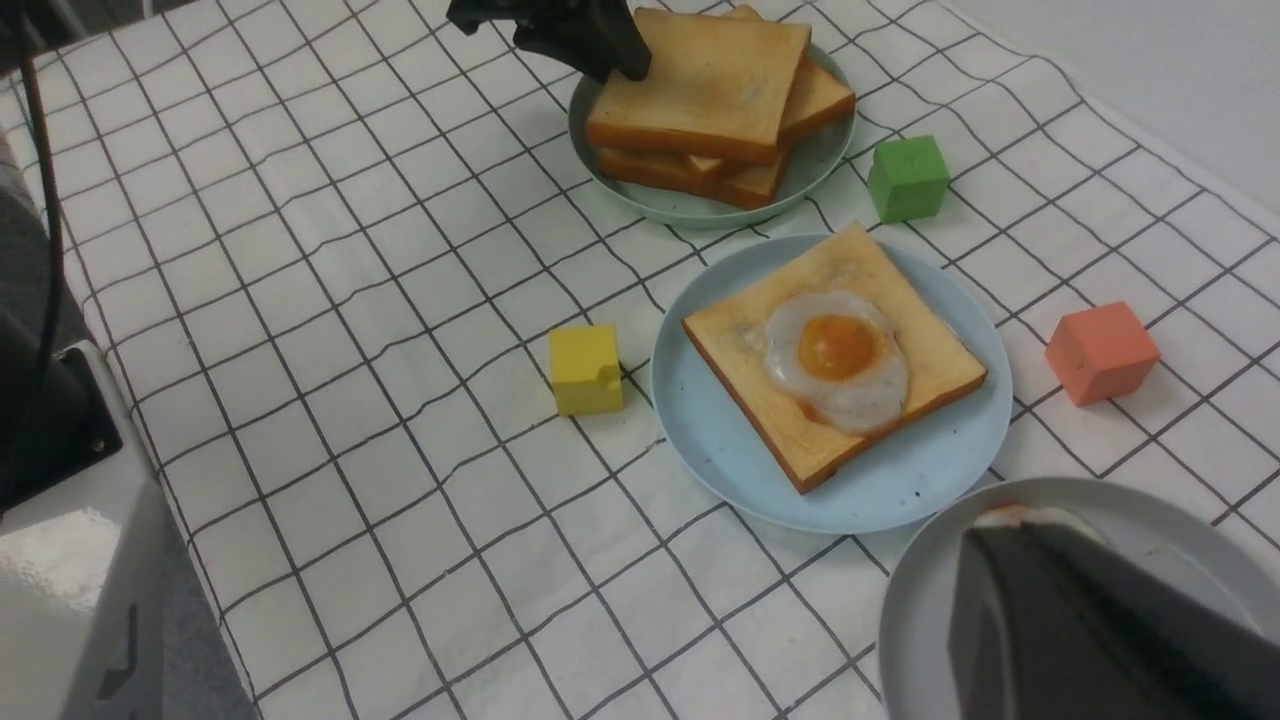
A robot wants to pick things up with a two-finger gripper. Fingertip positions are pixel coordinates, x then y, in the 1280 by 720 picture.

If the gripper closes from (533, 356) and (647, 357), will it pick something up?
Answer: Yes

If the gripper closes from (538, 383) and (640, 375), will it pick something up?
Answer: Yes

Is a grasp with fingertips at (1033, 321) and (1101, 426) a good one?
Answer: Yes

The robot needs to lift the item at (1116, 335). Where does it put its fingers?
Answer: [[1042, 326], [1145, 405]]

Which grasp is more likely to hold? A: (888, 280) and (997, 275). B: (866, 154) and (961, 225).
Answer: B

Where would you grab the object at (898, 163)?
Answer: [[846, 161], [958, 235]]

